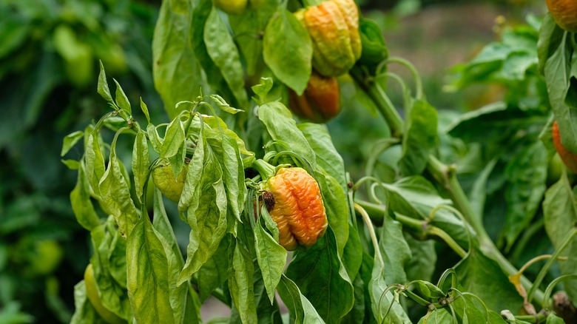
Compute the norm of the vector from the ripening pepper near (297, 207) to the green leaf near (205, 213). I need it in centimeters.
8.7 cm

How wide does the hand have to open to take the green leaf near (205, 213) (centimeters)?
4.0 cm

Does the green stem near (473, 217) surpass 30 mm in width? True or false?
false

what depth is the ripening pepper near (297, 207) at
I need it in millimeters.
955 mm

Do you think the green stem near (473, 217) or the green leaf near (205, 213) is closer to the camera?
the green leaf

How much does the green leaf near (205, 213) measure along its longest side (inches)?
4.5 in

